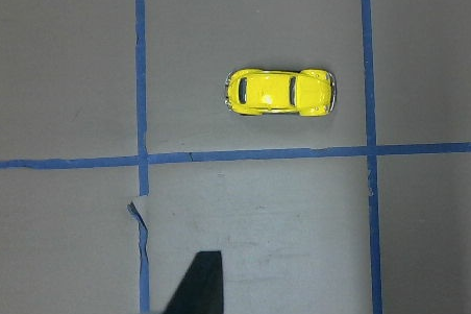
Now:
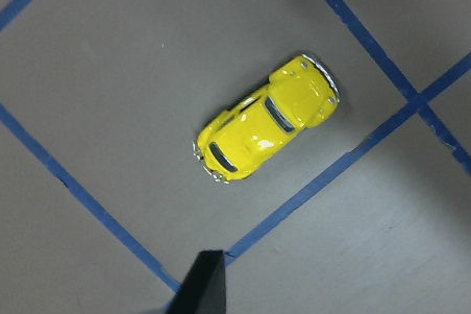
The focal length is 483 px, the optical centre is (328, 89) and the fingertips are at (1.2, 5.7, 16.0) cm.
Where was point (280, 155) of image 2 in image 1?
[271, 118]
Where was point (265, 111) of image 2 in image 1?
[287, 82]
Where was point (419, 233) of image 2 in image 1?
[312, 232]
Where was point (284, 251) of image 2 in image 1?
[224, 180]
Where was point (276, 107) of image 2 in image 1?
[294, 85]
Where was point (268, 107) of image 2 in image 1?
[290, 82]
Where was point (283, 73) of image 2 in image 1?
[312, 73]
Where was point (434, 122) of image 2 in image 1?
[372, 169]
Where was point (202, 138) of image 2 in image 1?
[239, 73]
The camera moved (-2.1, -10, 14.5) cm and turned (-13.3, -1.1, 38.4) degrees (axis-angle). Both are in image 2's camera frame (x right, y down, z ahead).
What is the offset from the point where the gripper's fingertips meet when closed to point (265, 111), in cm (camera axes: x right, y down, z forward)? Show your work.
In image 1: (287, 82)
Lens distortion: small
Corrected for the turn = (287, 82) rotated by (13.3, 1.1, -38.4) degrees = (263, 1)
Shift in y = 1 - 111 = -110 px
Pixels from centre = 1 - 89 = -88 px
Depth = (focal length * move down - pixels from centre * move ahead) / shift = (483 * (-10) - (-88) * 14.5) / (-110) = (-4830 - (-1276)) / (-110) = -3554 / (-110) = 32.3 cm
Right of the camera = (x - centre x) * depth / focal length = (265 - 328) * 32.3 / 483 = -4.2 cm
Down from the camera = (y - centre y) * depth / focal length = (111 - 89) * 32.3 / 483 = 1.5 cm
From the fingertips = (right, down, depth) - fingertips = (-4.2, 1.5, 32.3) - (1.2, 5.7, 16.0) = (-5.4, -4.2, 16.3) cm
Is that point where the fingertips would close? no
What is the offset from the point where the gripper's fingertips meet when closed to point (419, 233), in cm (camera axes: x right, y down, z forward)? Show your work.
In image 1: (312, 232)
Lens distortion: small
Corrected for the turn = (312, 232) rotated by (13.3, 1.1, -38.4) degrees = (374, 101)
Shift in y = 101 - 233 = -132 px
Pixels from centre = 101 - 89 = 12 px
Depth = (focal length * move down - pixels from centre * move ahead) / shift = (483 * (-10) - 12 * 14.5) / (-132) = (-4830 - 174) / (-132) = -5004 / (-132) = 37.9 cm
Right of the camera = (x - centre x) * depth / focal length = (419 - 328) * 37.9 / 483 = 7.1 cm
Down from the camera = (y - centre y) * depth / focal length = (233 - 89) * 37.9 / 483 = 11.3 cm
From the fingertips = (right, down, depth) - fingertips = (7.1, 11.3, 37.9) - (1.2, 5.7, 16.0) = (5.9, 5.6, 21.9) cm
Is that point where the fingertips would close? no
